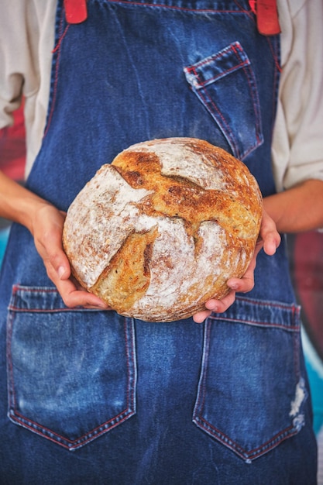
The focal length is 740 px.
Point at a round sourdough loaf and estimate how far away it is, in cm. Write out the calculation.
Position in the image: (163, 228)
Endpoints: (75, 277), (253, 178)
Apparent size = √((253 − 75)² + (277 − 178)²) = 204 px
Physical size ≈ 24.5 cm
Depth = focal length × physical size / apparent size = 740 × 24.5 / 204 = 88.9 cm
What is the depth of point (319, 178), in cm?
113.3
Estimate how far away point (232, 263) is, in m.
0.89
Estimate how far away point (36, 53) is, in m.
1.07
